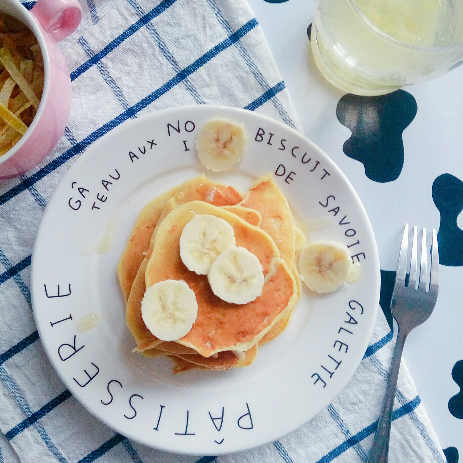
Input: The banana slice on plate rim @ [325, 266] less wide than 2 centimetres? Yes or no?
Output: no
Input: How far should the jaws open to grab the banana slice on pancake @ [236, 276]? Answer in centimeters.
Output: around 3 centimetres
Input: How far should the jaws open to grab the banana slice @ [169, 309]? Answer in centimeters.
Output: around 3 centimetres
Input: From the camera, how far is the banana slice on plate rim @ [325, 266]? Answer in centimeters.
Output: around 41 centimetres
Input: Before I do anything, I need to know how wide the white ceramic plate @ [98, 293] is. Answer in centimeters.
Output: around 21 centimetres
